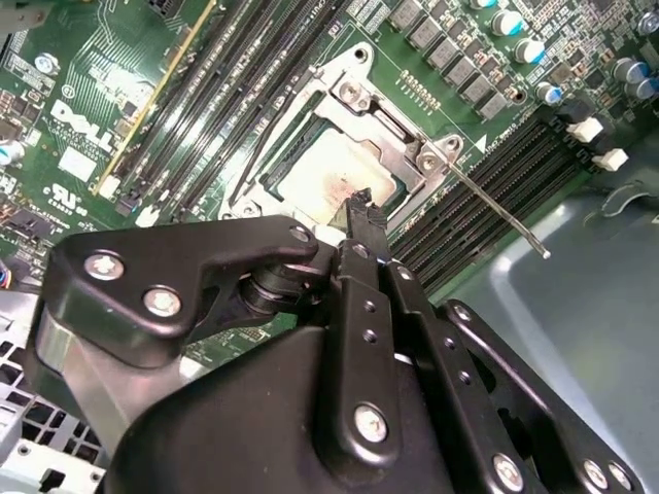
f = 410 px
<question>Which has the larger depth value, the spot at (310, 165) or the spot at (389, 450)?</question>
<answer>spot at (310, 165)</answer>
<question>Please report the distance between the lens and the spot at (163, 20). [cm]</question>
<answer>15.3</answer>
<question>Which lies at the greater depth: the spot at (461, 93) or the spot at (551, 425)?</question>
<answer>spot at (461, 93)</answer>
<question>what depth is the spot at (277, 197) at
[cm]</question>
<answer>18.5</answer>
